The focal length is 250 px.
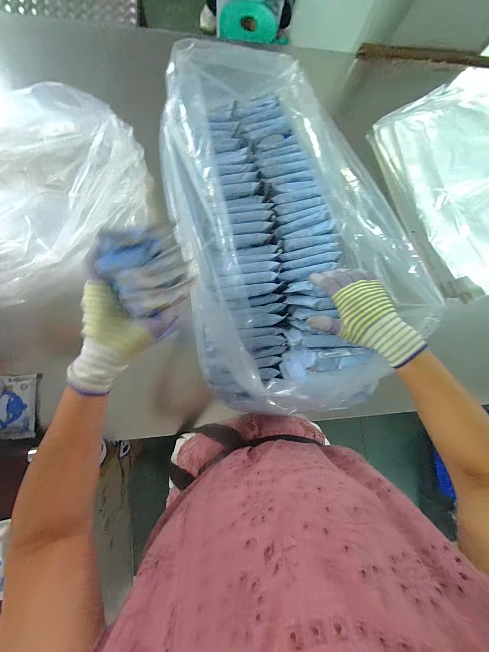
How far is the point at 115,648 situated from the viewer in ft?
0.558

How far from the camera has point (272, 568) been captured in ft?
0.641

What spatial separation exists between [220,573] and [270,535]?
0.162ft

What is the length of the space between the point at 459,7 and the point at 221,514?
1.290 meters

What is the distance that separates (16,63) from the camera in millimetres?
867

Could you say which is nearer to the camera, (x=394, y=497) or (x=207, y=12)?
(x=394, y=497)

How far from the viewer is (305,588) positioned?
17.2 centimetres

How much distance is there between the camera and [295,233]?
18.63 inches

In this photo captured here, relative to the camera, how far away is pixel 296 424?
0.496 m

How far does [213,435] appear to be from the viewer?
1.528 feet

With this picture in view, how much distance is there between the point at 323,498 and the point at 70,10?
1.606 meters

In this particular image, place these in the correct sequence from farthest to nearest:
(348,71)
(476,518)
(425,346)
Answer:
(348,71)
(425,346)
(476,518)

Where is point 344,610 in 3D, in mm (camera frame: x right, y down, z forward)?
(64, 184, 161)

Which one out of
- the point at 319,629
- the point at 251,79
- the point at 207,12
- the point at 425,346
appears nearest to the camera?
the point at 319,629

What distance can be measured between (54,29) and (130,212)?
35.26 inches

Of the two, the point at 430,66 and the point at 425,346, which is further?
the point at 430,66

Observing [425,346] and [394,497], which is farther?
[425,346]

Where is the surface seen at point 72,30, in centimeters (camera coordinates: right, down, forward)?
(-61.8, -106.0, 88.9)

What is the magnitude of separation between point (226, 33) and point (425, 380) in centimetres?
163.2

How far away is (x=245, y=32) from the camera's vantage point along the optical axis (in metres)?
1.092

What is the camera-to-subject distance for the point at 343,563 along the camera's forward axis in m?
0.190

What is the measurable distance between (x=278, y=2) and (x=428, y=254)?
1.432m

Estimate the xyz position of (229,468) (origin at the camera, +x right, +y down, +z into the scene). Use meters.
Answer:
(-0.020, 0.186, 0.325)
